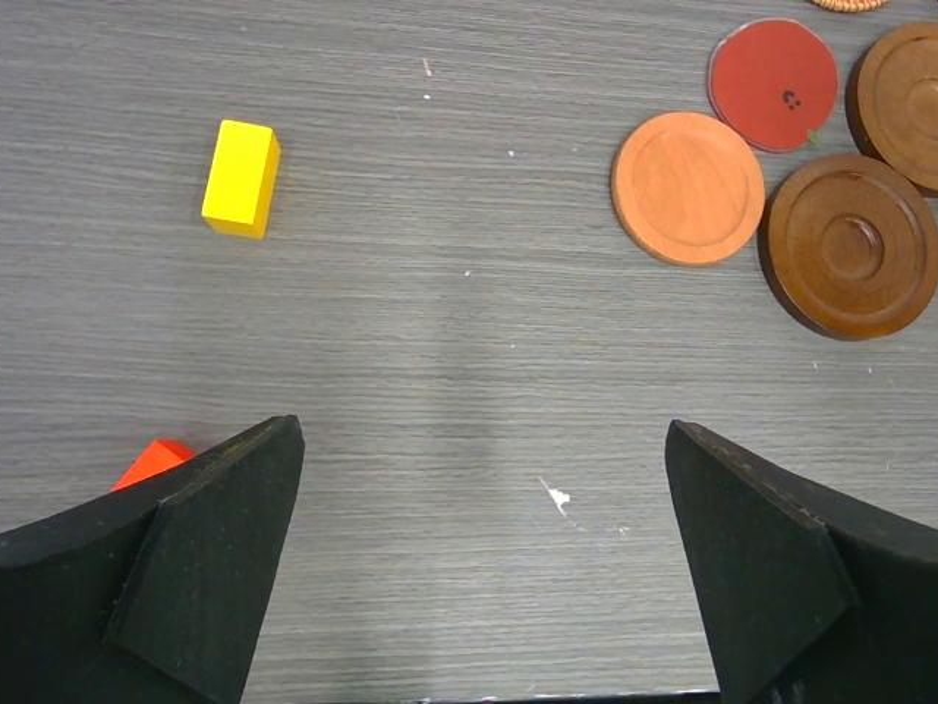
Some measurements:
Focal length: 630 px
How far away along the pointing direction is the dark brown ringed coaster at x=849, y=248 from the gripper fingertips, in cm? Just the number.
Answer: 19.9
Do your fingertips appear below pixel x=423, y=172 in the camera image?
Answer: yes
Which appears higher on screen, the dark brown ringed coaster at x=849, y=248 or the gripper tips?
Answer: the dark brown ringed coaster at x=849, y=248
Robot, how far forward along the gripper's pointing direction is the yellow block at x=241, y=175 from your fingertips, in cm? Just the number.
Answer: 18.0
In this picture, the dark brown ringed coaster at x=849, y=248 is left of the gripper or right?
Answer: right
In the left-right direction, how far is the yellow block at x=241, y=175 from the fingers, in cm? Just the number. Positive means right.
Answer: -11.8
